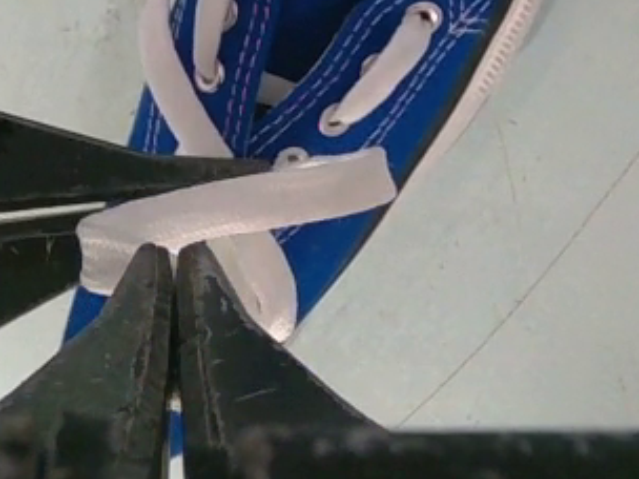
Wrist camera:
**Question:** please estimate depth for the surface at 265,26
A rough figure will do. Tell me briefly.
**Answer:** Its depth is about 22 centimetres.

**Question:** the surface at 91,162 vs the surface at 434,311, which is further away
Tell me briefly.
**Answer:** That would be the surface at 434,311.

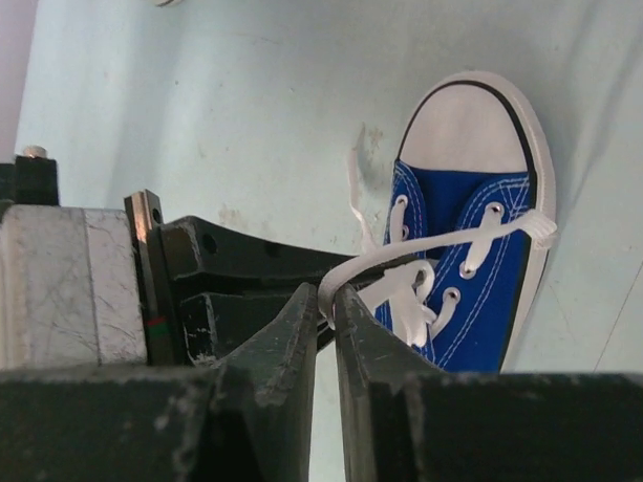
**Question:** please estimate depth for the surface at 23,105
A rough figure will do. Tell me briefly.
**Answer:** Its depth is about 57 centimetres.

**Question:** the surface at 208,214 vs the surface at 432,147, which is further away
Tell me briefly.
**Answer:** That would be the surface at 208,214.

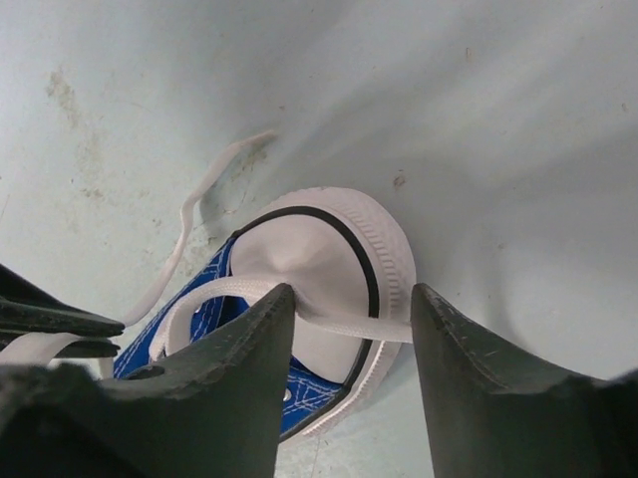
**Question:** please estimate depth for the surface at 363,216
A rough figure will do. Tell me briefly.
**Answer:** Its depth is about 15 centimetres.

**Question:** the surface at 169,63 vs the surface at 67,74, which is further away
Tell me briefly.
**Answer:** That would be the surface at 67,74.

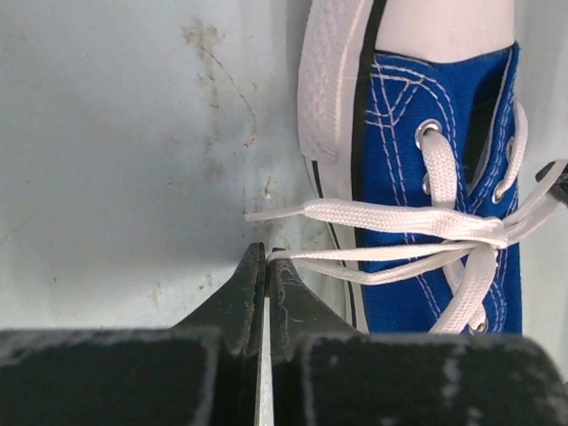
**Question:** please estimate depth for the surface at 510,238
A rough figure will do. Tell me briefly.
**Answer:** Its depth is about 16 centimetres.

